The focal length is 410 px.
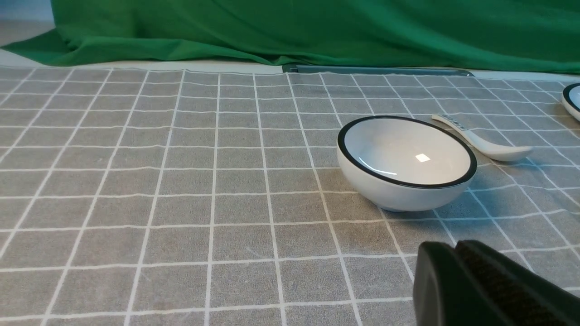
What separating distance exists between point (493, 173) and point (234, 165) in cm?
26.3

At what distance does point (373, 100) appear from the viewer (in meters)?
0.54

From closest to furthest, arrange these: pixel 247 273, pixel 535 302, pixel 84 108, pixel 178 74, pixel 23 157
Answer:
1. pixel 535 302
2. pixel 247 273
3. pixel 23 157
4. pixel 84 108
5. pixel 178 74

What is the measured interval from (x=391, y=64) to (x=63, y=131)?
0.46 m

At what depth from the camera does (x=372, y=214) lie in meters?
0.36

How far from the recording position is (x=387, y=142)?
1.262ft

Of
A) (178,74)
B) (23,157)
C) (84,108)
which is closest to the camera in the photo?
(23,157)

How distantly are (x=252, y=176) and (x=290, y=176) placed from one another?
0.04 m

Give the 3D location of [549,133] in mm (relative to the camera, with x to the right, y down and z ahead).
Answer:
(314, -42, 500)

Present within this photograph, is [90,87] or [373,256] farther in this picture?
[90,87]

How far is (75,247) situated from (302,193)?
188 mm

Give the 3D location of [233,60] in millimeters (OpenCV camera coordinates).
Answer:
(-86, -160, 612)

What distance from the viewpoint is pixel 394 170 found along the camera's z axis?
1.236 feet

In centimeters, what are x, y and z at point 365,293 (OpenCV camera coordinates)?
(5.3, 8.9, 29.1)

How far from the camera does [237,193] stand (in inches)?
14.58

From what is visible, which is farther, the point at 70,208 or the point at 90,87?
the point at 90,87

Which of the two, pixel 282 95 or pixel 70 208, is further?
pixel 282 95

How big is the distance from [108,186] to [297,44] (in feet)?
1.18

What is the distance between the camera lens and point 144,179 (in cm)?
37.8

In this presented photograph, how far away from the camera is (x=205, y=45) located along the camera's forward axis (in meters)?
0.59

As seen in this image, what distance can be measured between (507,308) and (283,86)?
494mm

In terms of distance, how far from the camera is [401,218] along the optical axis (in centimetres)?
35.6

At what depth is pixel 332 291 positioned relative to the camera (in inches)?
11.41
